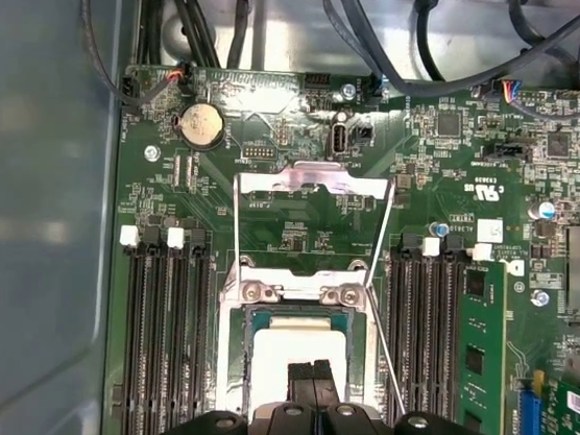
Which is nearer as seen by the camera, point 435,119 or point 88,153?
point 88,153

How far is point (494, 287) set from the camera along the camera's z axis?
0.178m

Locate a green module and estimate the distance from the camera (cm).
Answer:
(479, 344), 18.5 cm

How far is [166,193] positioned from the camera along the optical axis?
0.652ft

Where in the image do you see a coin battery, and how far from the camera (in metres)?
(202,125), 0.195 metres

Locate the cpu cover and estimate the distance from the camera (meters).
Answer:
(310,178), 0.158 meters

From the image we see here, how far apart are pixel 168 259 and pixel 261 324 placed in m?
0.053

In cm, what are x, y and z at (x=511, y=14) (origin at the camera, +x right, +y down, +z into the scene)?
(10.9, -10.0, 20.1)

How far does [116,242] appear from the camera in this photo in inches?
7.68

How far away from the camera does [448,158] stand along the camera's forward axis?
0.208 meters

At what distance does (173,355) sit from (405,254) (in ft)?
0.388

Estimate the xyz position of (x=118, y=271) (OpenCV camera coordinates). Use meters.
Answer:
(-0.081, 0.025, 0.194)

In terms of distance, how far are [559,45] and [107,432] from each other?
0.292 metres

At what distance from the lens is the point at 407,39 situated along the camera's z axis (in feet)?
0.732

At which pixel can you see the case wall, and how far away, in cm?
[28, 219], 13.0 cm

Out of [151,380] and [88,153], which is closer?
[88,153]

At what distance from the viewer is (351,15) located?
0.152 meters

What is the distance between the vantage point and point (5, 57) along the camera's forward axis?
11.2 cm

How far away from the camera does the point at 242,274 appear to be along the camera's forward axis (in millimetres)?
190

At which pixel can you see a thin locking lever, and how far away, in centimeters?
(387, 359), 19.5 centimeters

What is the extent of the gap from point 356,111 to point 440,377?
0.135m
